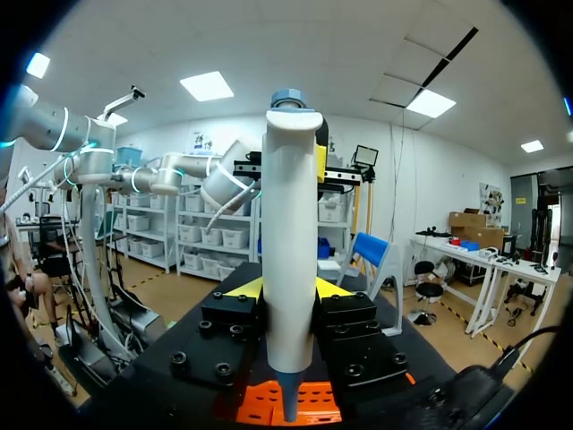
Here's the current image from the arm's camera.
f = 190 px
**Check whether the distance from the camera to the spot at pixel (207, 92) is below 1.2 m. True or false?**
false

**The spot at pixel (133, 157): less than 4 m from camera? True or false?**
true

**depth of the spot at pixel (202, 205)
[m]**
About 2.41 m.

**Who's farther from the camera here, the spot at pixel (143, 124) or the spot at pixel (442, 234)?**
The spot at pixel (143, 124) is deeper.

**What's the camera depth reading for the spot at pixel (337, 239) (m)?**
I'd estimate 2.69 m.

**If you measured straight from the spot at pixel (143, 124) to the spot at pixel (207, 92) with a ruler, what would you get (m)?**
roughly 2.05 m

